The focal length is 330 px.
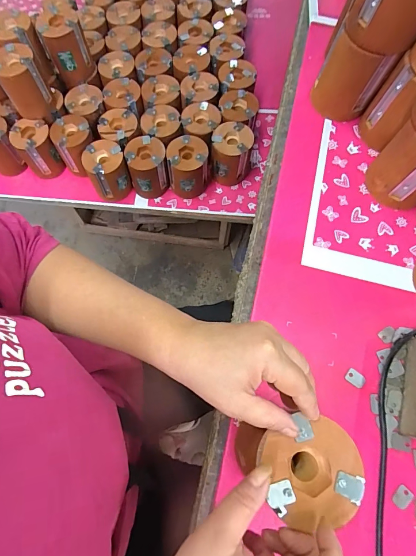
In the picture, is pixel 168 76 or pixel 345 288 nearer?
pixel 345 288

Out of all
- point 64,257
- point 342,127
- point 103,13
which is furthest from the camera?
point 103,13

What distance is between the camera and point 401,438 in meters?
0.359

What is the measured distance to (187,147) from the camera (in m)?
0.629

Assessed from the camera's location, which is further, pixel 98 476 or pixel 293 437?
pixel 293 437

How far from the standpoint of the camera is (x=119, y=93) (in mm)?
675

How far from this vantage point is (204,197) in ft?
2.338

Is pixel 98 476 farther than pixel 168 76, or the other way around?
pixel 168 76

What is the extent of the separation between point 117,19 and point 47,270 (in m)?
0.779

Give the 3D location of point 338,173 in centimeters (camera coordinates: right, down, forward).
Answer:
(17.1, -14.1, 45.9)

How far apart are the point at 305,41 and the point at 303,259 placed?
37.6cm

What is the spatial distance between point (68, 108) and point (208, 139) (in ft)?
0.955

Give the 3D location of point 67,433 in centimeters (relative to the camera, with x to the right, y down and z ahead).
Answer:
(-8.9, 9.6, 19.9)

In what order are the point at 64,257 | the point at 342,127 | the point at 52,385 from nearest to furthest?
the point at 52,385 → the point at 64,257 → the point at 342,127

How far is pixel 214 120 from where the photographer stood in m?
0.655

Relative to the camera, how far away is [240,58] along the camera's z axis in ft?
2.366

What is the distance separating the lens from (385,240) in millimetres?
432

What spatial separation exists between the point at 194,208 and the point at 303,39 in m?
0.335

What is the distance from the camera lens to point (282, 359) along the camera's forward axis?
0.757 ft

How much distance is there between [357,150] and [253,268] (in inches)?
9.04

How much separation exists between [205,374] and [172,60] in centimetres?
72.5

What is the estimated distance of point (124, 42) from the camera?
29.10 inches

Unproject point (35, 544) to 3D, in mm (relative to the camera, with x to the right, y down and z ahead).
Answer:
(-90, 138, 165)
